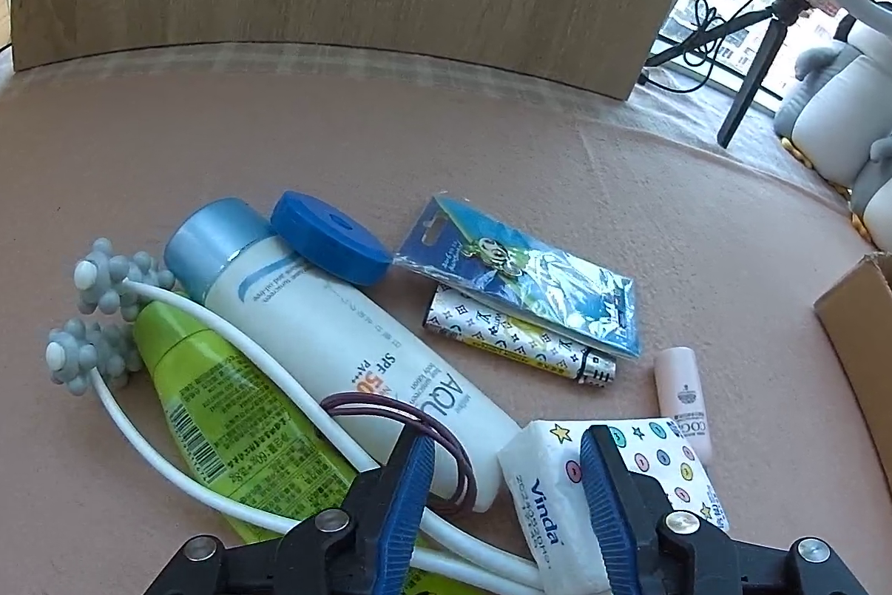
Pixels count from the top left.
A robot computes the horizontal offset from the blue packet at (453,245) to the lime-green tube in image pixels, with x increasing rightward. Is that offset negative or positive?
Negative
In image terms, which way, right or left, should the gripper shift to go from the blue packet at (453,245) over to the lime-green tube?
Left
